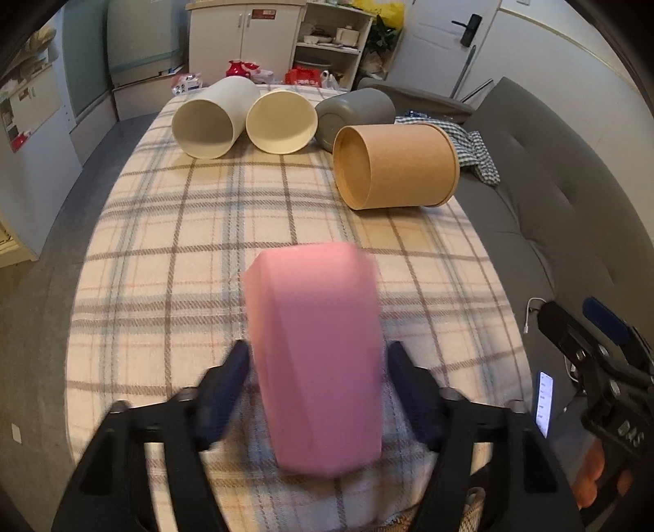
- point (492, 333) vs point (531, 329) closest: point (492, 333)
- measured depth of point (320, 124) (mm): 232
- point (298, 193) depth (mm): 217
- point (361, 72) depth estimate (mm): 1506
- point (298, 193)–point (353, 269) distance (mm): 134
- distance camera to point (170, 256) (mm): 162
